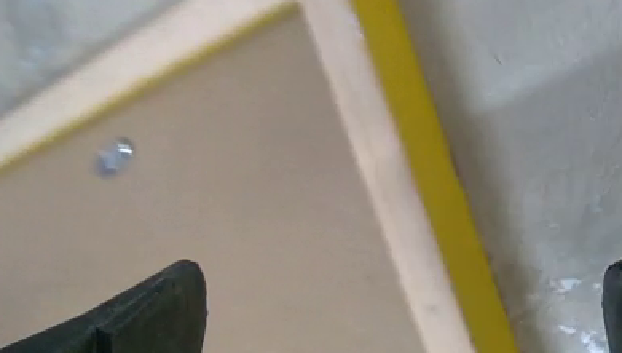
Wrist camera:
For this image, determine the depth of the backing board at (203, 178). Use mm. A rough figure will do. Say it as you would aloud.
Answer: two hundred forty-six millimetres
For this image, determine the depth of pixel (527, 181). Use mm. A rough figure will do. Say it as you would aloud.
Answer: one hundred sixty-nine millimetres
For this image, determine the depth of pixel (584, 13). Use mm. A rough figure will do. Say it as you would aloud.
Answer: one hundred fifty-one millimetres
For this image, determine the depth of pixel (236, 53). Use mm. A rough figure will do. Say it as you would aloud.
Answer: two hundred twenty-one millimetres
